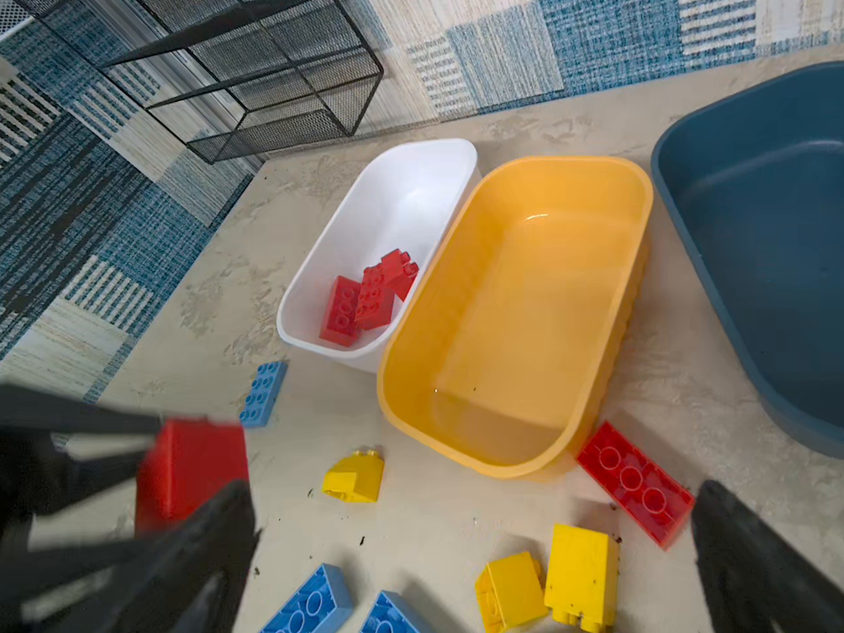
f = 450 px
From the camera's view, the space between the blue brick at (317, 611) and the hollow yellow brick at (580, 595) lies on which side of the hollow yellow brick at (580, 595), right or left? left
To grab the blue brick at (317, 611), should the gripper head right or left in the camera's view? left
